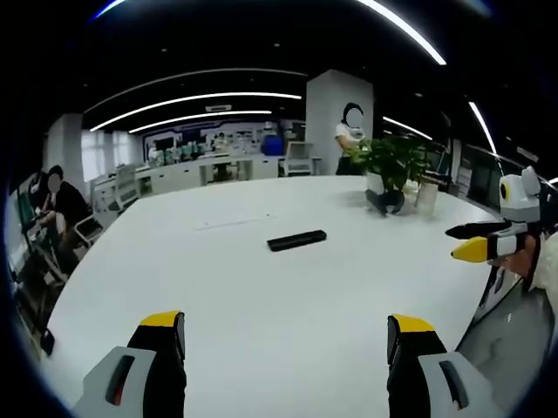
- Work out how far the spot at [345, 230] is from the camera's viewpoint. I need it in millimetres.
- 505 mm
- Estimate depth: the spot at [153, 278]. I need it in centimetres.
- 30.1 cm
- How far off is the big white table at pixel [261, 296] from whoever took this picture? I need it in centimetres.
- 29.0 cm
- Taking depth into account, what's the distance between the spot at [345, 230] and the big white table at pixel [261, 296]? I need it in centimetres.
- 31.6 cm
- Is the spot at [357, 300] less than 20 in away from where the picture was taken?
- yes
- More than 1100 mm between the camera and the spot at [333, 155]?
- yes
